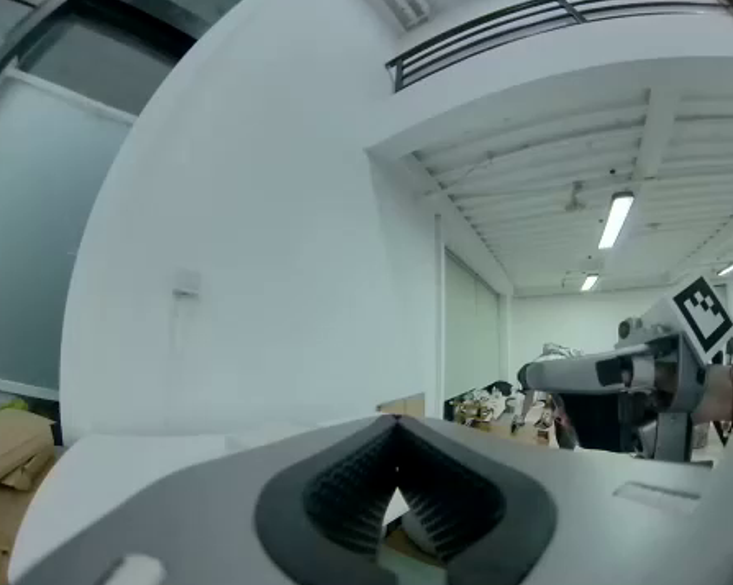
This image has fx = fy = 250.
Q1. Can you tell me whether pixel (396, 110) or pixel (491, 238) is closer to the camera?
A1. pixel (396, 110)

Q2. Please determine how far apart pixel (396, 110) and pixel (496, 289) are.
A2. about 13.4 feet

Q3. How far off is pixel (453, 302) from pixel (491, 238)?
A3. about 3.7 feet

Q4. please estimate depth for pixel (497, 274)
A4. about 12.9 feet

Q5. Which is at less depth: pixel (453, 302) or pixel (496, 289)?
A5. pixel (453, 302)

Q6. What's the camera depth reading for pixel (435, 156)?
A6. about 6.3 feet

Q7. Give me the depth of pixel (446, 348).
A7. about 8.7 feet

